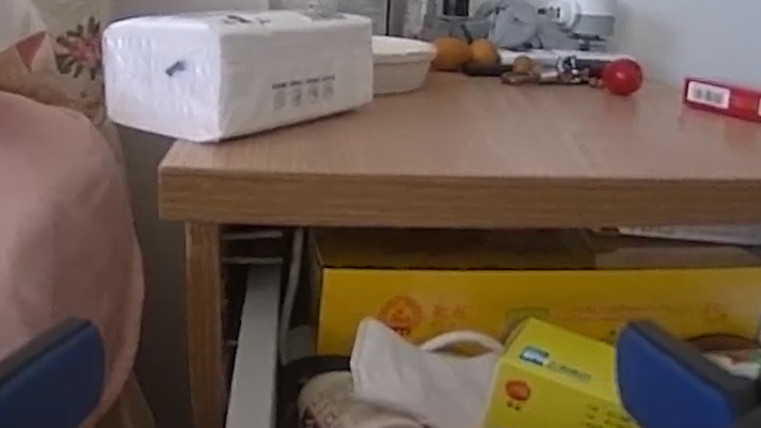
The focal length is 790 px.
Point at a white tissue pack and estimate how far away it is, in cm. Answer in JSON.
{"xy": [237, 74], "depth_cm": 37.1}
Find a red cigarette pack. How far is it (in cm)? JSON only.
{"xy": [744, 100], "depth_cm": 51.4}
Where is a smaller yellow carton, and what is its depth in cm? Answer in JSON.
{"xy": [563, 394], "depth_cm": 30.5}
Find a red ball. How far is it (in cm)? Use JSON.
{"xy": [623, 77], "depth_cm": 58.4}
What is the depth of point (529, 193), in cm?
35.0
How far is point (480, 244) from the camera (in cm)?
41.9
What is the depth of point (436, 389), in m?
0.339
